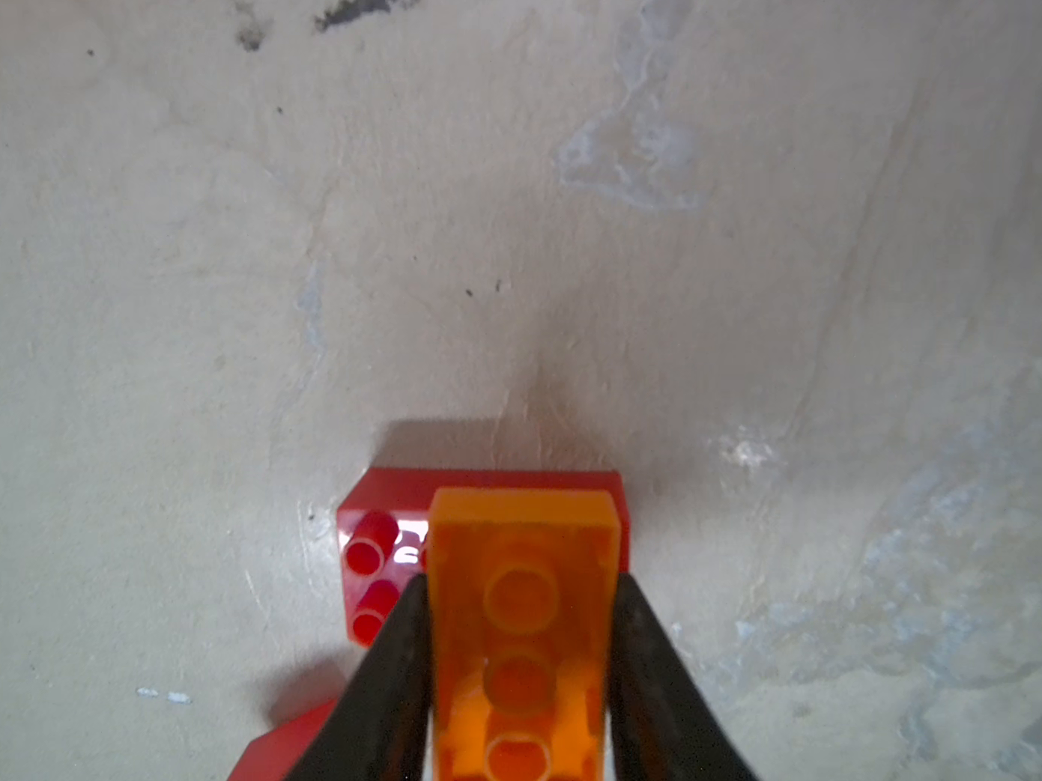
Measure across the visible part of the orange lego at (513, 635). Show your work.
Actual size ≈ 2.9 cm
Edges: (432, 635), (608, 635)
Size in the image = 608 − 432 = 176 px
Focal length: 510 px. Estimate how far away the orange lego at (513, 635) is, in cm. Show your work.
Depth = focal length × actual size ÷ size in the image = 510 × 2.9 ÷ 176 = 8.4 cm
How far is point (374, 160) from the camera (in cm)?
11.4
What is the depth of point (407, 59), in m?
0.11
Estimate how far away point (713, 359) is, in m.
0.12
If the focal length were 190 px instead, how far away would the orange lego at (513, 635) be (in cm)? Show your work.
Depth = focal length × actual size ÷ size in the image = 190 × 2.9 ÷ 176 = 3.1 cm
